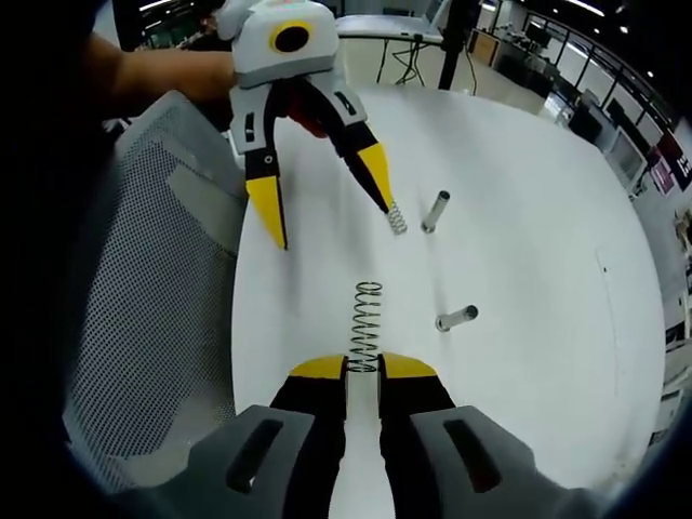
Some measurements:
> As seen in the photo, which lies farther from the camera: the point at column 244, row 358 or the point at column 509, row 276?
The point at column 509, row 276
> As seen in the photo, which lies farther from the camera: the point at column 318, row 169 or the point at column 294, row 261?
The point at column 318, row 169
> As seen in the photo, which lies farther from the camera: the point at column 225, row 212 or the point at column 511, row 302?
The point at column 225, row 212
